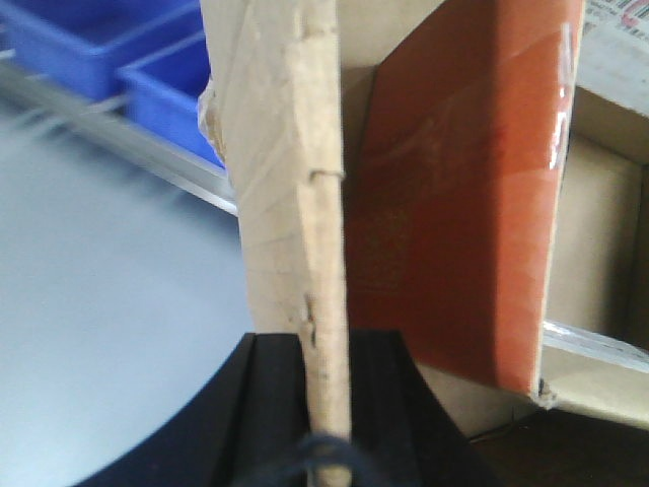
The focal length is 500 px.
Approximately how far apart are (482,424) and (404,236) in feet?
0.554

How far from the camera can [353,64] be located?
0.283m

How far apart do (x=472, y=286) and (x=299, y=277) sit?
79mm

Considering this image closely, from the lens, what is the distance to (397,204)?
0.218 meters

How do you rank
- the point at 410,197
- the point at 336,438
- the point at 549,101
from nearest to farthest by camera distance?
the point at 336,438 → the point at 549,101 → the point at 410,197

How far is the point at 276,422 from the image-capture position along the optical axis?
8.0 centimetres

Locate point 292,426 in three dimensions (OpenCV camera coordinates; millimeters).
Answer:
(-3, 32, 79)

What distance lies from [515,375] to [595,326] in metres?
0.229

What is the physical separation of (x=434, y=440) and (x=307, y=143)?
0.162 ft

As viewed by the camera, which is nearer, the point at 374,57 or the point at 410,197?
the point at 410,197

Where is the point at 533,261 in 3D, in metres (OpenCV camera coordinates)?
(0.059, 0.011, 0.135)

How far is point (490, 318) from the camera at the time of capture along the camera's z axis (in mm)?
143

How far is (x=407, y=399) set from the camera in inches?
3.25

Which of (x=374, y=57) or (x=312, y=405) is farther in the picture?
(x=374, y=57)

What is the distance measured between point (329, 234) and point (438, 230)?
0.101 metres

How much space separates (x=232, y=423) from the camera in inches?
3.04

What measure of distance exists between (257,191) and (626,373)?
0.159 metres

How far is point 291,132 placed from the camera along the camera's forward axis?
0.085 meters

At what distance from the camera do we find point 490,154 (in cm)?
15.0

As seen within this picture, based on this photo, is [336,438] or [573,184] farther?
[573,184]

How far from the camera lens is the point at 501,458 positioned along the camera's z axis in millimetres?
300

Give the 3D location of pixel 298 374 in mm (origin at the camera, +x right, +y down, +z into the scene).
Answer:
(-2, 27, 88)

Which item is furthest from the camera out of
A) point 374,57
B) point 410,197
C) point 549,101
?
point 374,57
